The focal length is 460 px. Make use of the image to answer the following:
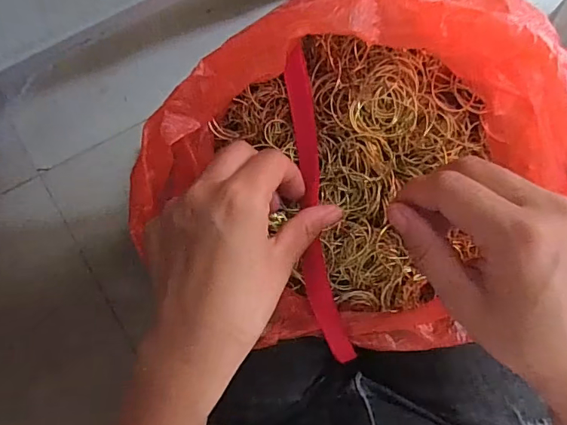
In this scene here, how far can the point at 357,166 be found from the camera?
28.4cm

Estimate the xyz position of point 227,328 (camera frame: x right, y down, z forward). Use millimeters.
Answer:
(-26, 54, 216)

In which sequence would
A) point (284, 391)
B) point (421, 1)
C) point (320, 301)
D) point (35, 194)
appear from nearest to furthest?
point (421, 1), point (320, 301), point (284, 391), point (35, 194)

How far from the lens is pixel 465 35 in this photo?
21.5 centimetres

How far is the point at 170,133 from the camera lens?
25.3 cm

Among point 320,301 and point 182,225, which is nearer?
point 182,225

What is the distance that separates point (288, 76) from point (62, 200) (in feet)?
1.998

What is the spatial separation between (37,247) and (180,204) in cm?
66.4

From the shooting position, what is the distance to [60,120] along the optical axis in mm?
740

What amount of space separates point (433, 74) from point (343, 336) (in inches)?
6.82

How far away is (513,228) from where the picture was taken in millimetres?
188

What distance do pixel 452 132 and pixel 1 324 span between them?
827mm

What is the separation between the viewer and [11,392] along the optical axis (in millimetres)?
812

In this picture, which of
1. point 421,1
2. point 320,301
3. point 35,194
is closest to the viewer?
point 421,1

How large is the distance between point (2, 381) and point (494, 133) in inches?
34.77

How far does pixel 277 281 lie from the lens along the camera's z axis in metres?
0.238

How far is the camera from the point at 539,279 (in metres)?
0.190

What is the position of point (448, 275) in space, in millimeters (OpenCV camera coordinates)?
(77, 29, 217)

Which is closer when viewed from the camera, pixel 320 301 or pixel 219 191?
pixel 219 191

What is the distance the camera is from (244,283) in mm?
220

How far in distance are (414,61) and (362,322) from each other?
0.166 meters

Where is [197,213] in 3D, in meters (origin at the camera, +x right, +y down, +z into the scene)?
(-0.042, 0.001, 0.225)

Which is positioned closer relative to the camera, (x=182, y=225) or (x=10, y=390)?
(x=182, y=225)
